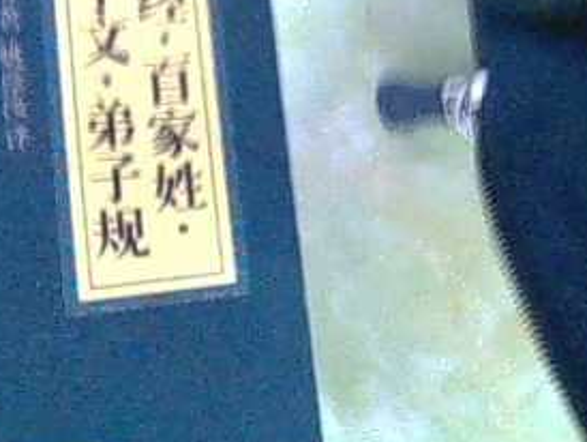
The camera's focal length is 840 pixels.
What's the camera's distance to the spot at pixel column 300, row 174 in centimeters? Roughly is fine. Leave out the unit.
23

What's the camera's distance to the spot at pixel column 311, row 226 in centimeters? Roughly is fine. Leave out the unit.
23

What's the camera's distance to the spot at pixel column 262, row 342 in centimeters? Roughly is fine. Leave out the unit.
16

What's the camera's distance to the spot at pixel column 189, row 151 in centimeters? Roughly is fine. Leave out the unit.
16

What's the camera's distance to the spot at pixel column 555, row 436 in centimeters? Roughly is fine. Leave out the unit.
19

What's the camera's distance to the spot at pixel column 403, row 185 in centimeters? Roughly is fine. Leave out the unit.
22

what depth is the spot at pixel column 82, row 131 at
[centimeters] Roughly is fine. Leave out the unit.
16

